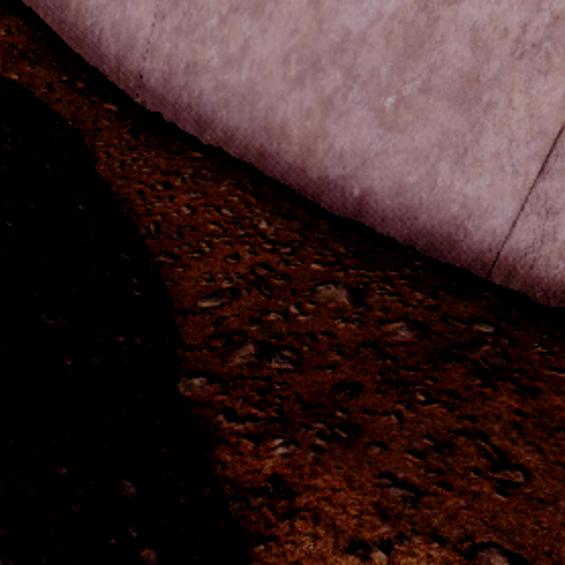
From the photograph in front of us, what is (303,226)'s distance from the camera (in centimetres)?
384

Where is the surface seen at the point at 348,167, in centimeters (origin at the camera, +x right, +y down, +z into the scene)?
(42, -68, 403)

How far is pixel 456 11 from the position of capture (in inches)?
137

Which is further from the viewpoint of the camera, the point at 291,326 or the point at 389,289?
the point at 389,289

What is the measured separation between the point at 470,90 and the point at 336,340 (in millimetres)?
1588

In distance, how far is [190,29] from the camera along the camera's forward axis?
545 centimetres

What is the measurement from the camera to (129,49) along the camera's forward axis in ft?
20.4

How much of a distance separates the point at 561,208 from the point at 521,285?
40cm

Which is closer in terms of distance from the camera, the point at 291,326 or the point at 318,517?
the point at 318,517

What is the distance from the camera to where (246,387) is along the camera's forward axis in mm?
2387

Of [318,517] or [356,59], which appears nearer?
[318,517]

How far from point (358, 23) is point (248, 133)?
1156mm

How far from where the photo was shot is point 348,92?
160 inches

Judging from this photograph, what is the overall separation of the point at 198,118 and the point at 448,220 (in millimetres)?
2598

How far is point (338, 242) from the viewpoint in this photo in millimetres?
3641

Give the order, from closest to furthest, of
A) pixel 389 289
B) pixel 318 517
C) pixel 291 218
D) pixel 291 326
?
pixel 318 517 < pixel 291 326 < pixel 389 289 < pixel 291 218

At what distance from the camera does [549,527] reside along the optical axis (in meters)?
1.69

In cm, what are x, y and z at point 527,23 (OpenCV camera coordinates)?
(118, -121, 316)

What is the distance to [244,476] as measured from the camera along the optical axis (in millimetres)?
1984

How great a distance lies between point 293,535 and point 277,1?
3.85 metres

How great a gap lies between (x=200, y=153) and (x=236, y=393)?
2872 millimetres

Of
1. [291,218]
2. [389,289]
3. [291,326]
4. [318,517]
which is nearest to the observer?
[318,517]

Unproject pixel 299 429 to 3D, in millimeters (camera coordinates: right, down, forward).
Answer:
(65, 502, 2136)
